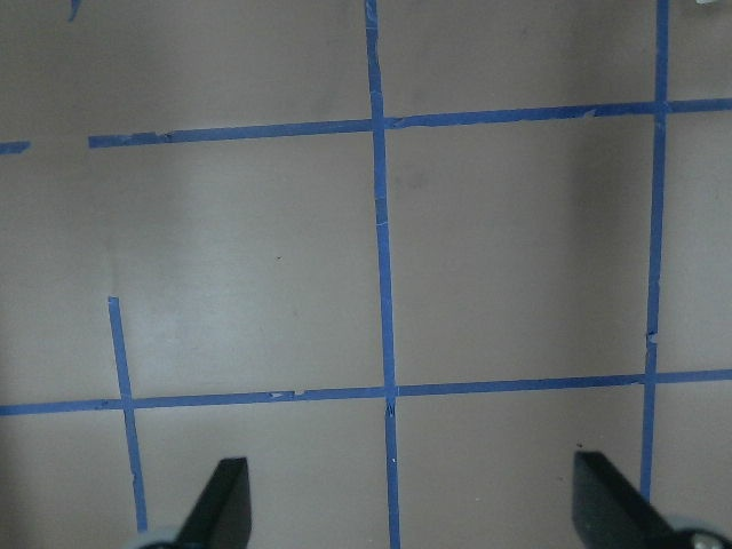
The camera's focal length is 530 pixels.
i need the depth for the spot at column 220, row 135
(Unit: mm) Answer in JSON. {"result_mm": 452}
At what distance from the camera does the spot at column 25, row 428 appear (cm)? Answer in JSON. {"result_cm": 50.1}
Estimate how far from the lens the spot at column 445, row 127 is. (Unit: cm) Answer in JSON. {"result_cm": 44.7}
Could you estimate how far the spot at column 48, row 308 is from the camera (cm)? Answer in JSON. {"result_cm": 48.0}
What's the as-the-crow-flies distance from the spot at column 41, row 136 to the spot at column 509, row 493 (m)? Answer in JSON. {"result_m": 0.529}
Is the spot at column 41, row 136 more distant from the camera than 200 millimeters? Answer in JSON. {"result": true}
